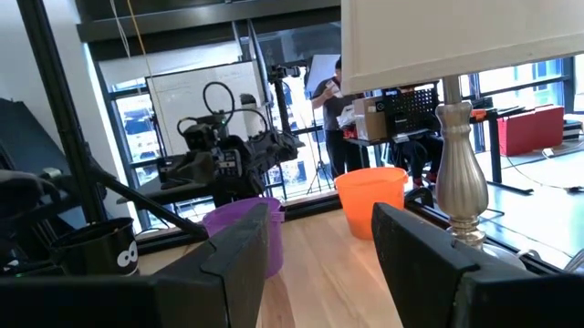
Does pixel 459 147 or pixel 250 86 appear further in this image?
pixel 250 86

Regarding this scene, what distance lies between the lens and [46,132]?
9.824 feet

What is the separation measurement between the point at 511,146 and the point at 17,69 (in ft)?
18.78

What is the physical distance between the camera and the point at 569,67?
447.3 cm

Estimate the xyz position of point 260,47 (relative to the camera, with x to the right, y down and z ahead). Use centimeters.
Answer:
(-46.0, -142.0, 358.3)

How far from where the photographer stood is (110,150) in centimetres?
335.8

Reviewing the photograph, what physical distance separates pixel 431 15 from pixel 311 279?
1.342 ft

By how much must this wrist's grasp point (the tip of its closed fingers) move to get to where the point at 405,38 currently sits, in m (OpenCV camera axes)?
(0.103, -0.152, 0.203)

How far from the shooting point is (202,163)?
22.20 inches

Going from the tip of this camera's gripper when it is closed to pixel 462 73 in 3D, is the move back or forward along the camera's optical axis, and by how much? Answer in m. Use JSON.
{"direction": "forward", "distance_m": 0.174}

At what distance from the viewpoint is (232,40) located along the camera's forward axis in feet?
11.56

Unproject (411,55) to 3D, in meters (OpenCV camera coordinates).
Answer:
(0.119, -0.115, 0.310)

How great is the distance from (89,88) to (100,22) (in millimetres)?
742

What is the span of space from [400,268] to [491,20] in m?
0.30

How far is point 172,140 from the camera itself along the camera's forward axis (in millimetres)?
3154

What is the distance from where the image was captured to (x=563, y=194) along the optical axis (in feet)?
8.57

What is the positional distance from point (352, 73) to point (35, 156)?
3318 mm

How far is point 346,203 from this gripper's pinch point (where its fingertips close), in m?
0.51

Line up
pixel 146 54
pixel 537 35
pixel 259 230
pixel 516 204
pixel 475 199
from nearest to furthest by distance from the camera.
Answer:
pixel 259 230
pixel 537 35
pixel 475 199
pixel 516 204
pixel 146 54

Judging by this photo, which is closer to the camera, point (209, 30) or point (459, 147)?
point (459, 147)

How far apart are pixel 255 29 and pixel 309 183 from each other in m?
1.99

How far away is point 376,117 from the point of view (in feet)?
8.21

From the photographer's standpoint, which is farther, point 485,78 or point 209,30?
point 485,78

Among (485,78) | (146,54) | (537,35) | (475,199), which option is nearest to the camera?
(537,35)

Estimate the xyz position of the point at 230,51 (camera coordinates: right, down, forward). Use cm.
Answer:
(-81.5, -136.1, 354.2)

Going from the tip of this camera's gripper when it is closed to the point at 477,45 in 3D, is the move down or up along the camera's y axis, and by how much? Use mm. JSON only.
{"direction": "up", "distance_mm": 135}

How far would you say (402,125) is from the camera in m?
2.45
